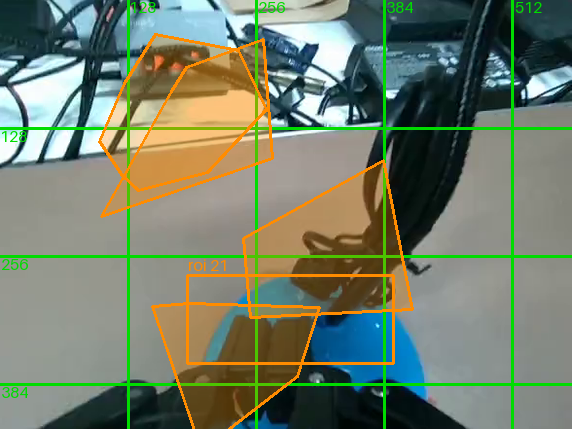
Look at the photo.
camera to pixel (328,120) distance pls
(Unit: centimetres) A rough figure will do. 37 centimetres.
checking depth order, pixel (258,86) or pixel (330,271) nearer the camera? Pixel (330,271).
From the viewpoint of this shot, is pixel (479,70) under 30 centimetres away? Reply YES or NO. YES.
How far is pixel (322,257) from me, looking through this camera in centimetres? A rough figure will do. 20 centimetres.
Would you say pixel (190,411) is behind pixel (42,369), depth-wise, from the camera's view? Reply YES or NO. NO.
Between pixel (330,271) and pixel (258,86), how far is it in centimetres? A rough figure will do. 18 centimetres.
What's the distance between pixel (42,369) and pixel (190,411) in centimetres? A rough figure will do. 18 centimetres.
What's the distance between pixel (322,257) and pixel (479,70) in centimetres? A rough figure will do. 12 centimetres.
